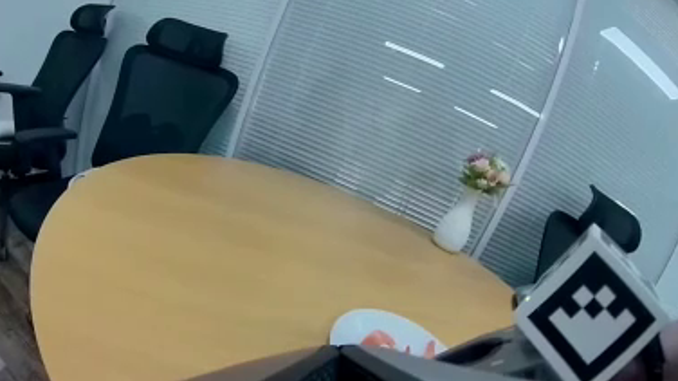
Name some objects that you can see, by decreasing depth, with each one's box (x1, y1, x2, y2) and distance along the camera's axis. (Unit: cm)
1. black office chair: [11, 18, 238, 240], 92.0 cm
2. white flower vase: [433, 188, 481, 253], 73.6 cm
3. flower bouquet: [433, 152, 510, 253], 66.0 cm
4. white plate: [330, 309, 447, 358], 26.4 cm

